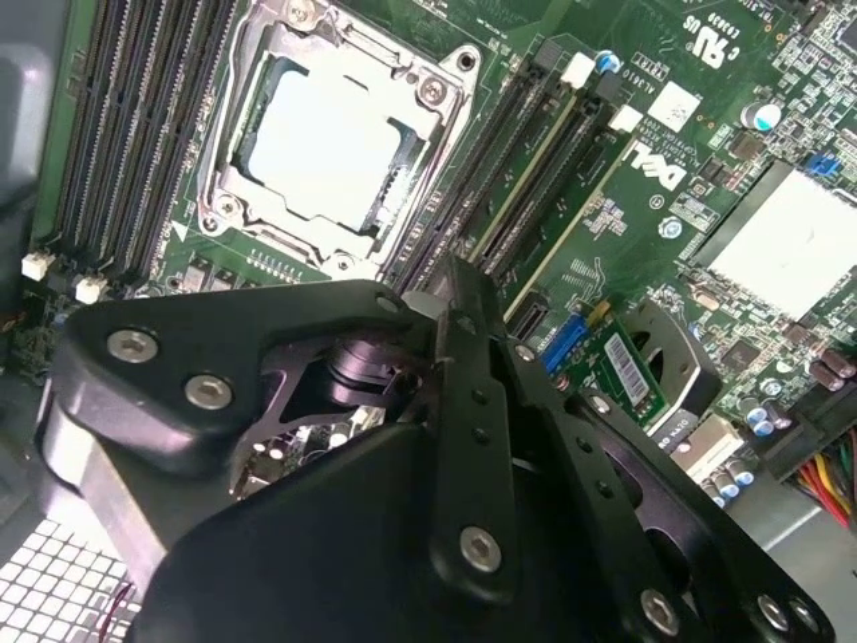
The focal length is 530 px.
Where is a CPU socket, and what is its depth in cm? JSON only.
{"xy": [350, 121], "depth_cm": 17.3}
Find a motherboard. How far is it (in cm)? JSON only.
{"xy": [640, 161], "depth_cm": 18.2}
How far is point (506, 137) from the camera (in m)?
0.178
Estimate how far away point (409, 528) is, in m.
0.071
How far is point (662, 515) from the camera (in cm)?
10.3
